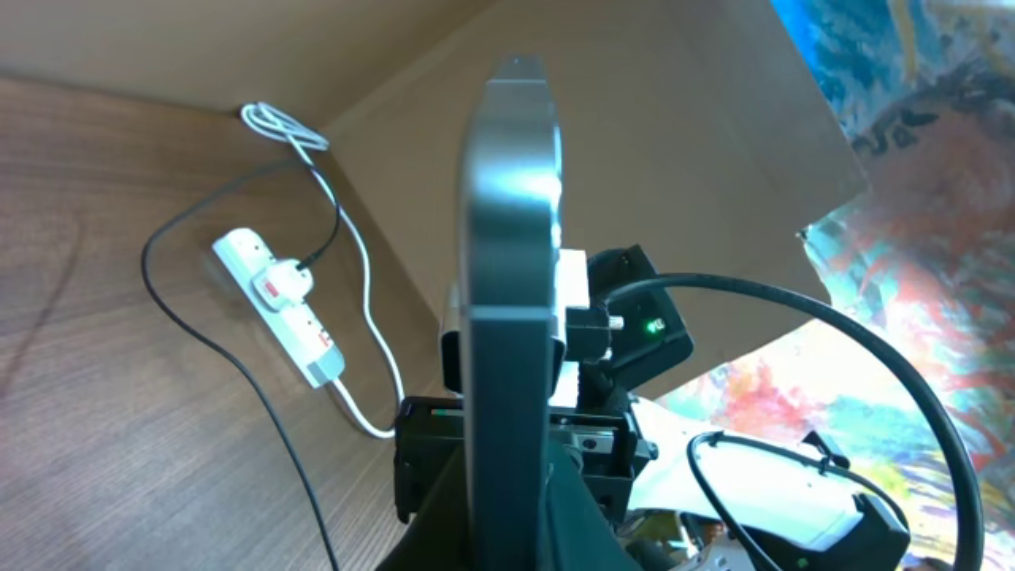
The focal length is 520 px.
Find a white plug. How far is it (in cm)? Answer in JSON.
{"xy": [283, 283], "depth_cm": 56.5}
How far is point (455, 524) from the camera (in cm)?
6.4
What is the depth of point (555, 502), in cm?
6.9
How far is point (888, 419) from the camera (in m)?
2.30
